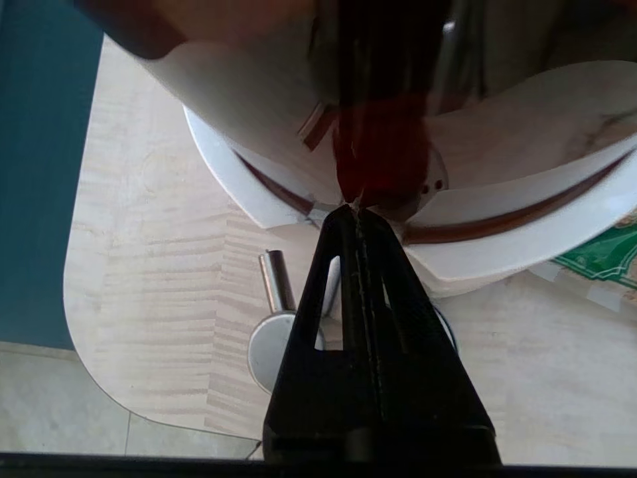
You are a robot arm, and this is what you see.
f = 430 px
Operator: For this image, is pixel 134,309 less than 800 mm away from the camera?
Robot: Yep.
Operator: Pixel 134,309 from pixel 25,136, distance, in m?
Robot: 0.715 m.
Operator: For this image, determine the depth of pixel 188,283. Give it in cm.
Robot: 42.8 cm.
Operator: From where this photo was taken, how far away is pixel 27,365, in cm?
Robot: 133.2 cm.
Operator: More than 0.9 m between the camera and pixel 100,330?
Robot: Nope.
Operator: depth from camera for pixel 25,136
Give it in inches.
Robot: 35.9 in.
